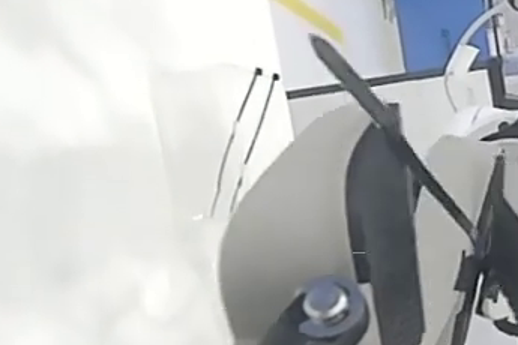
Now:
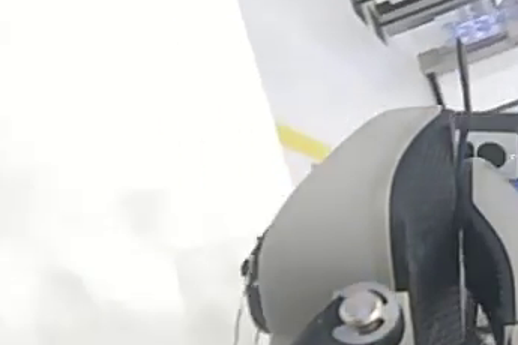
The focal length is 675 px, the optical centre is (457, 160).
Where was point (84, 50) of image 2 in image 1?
out of view
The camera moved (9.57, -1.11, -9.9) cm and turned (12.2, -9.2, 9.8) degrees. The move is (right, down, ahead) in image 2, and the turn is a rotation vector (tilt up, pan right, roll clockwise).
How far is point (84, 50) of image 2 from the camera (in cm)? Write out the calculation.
Match in image 1: out of view, so can't triangulate
Depth ~ 48.0 cm
